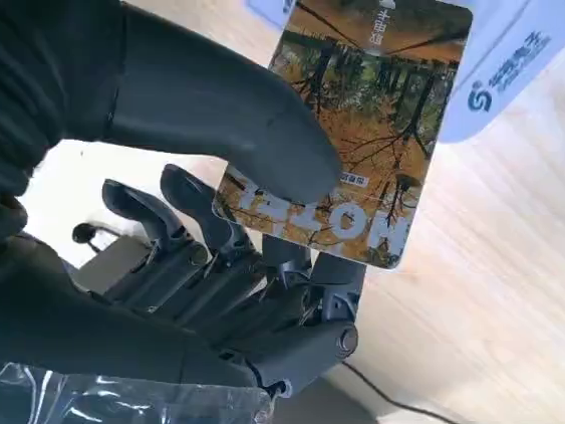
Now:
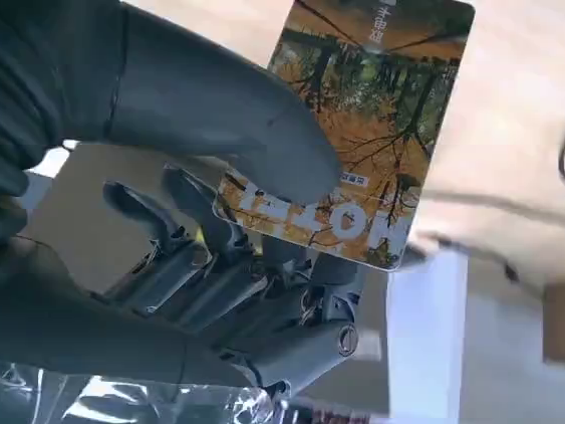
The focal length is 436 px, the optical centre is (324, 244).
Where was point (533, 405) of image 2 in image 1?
out of view
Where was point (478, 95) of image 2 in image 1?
[523, 348]
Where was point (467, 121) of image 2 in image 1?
[504, 365]
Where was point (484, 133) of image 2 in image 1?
[518, 381]
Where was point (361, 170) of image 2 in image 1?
moved
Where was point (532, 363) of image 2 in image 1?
out of view
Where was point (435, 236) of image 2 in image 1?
out of view
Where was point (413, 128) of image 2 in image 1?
moved
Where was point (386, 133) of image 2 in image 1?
moved
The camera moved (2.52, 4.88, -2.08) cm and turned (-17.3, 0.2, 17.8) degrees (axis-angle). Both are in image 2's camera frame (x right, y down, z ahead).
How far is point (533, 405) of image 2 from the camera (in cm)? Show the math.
In image 1: out of view, so can't triangulate
Depth by eye: about 76.7 cm
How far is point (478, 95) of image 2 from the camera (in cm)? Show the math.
In image 1: (523, 348)
Lens distortion: small
Corrected for the turn = (523, 348) rotated by (17.3, -0.2, -17.8) degrees = (522, 152)
Shift in y = 152 - 95 = 57 px
Pixels from centre = 152 - 244 = -92 px
Depth = (focal length * move down - pixels from centre * move ahead) / shift = (436 * 4.88 - (-92) * (-2.08)) / 57 = (2127.68 - 191.36) / 57 = 1936.32 / 57 = 34.0 cm
